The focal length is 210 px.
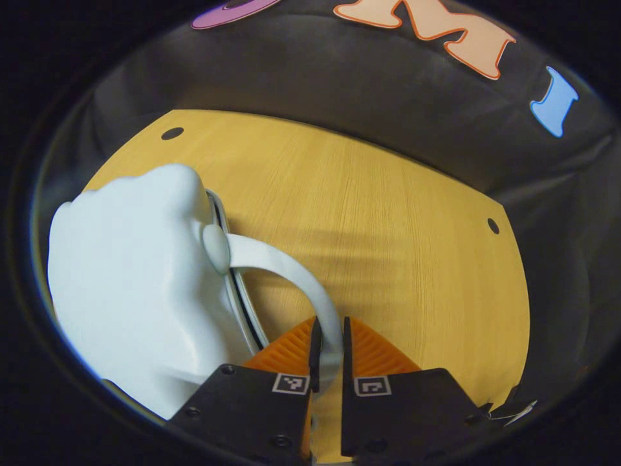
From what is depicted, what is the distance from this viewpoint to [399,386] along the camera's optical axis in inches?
2.18

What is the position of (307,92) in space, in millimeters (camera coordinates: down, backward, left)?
(-349, -355, 20)

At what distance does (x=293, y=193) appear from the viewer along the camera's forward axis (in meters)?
0.348

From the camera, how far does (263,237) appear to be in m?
0.295

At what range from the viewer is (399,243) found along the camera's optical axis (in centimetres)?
33.3

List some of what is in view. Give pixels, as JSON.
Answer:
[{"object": "pale blue suitcase", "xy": [132, 291]}]

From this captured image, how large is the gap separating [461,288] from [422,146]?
0.375m

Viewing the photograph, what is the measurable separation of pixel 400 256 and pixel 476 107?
408 mm

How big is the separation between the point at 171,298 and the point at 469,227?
56.5 centimetres

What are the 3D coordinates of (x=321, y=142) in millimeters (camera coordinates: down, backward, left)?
(-237, -437, -20)

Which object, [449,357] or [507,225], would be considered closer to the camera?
[449,357]

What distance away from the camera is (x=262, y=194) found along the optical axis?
336 mm

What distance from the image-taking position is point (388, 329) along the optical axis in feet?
0.824

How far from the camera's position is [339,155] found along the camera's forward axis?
423 mm

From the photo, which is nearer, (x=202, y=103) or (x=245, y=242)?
(x=245, y=242)

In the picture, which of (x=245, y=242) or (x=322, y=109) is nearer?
(x=245, y=242)

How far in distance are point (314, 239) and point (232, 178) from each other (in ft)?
0.638

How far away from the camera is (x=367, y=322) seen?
252 mm
